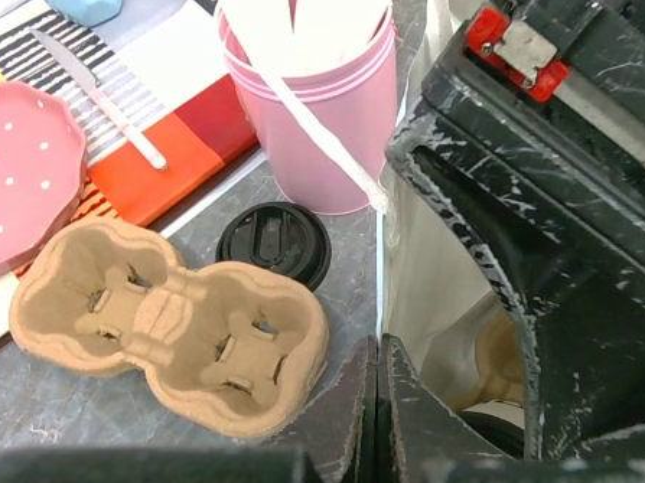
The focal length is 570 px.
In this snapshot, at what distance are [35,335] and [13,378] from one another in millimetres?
73

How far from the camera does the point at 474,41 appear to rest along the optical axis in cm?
10.2

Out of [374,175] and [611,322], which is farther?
[374,175]

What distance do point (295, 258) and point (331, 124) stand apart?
0.372 ft

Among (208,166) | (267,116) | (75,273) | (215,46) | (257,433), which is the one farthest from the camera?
(215,46)

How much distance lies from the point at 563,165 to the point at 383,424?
0.049 m

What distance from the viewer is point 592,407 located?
0.115 m

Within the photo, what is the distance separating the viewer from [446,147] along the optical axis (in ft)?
0.277

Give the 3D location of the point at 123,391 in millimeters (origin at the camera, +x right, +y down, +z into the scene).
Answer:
(-143, 109, 417)

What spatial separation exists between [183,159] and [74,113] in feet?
0.412

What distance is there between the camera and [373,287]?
1.394ft

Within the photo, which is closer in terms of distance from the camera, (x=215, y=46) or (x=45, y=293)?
(x=45, y=293)

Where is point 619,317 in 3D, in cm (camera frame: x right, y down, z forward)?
(5.7, 1.5, 10.2)

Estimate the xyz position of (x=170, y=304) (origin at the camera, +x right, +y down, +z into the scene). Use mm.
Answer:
(-98, 42, 380)

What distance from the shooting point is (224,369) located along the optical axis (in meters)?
0.398

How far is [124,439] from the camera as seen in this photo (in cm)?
40.1

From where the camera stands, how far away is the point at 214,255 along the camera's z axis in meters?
0.457

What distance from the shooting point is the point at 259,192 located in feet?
1.569

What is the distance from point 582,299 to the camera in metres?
0.102

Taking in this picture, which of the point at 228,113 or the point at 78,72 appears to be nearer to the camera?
the point at 228,113

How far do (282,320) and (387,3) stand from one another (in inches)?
8.40

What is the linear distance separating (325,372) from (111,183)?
0.815 ft

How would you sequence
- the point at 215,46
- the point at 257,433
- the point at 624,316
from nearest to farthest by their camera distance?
the point at 624,316, the point at 257,433, the point at 215,46
